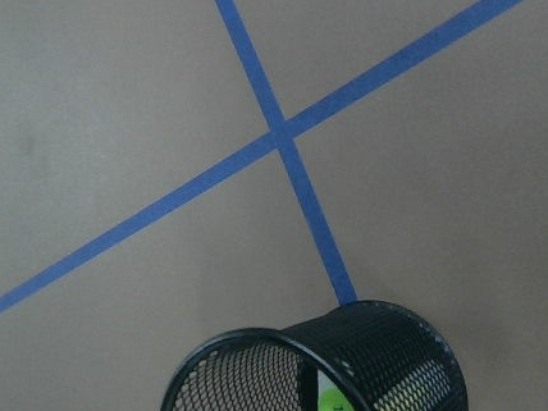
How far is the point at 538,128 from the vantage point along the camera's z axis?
23.4cm

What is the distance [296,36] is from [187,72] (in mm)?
71

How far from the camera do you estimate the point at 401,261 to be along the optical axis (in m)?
0.265

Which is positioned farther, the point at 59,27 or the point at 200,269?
the point at 59,27

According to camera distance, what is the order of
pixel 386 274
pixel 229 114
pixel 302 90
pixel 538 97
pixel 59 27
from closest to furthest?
pixel 538 97 → pixel 386 274 → pixel 302 90 → pixel 229 114 → pixel 59 27

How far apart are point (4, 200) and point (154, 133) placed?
14.4cm

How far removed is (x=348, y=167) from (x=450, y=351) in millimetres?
94

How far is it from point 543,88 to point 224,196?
0.539ft

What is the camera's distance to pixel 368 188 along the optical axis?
273 mm

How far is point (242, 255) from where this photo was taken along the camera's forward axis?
31.1 centimetres

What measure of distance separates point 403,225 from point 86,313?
0.213 metres

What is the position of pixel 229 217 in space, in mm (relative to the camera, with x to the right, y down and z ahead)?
(-23, 6, 316)

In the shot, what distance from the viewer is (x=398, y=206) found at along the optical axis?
266 millimetres

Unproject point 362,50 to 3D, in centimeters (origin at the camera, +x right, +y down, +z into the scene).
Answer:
(4.2, -7.3, 27.5)

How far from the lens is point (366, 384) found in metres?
0.178

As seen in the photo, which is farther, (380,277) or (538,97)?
(380,277)

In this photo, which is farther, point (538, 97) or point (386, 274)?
point (386, 274)

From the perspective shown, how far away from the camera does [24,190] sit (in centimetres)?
40.6

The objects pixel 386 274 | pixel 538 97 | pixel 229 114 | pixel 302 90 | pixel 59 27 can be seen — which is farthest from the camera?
pixel 59 27

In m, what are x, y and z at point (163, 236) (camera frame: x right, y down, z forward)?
(-0.063, 0.017, 0.340)

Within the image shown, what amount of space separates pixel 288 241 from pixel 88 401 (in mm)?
176

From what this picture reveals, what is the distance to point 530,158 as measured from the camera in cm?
23.6

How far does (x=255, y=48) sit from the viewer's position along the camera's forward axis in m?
0.307
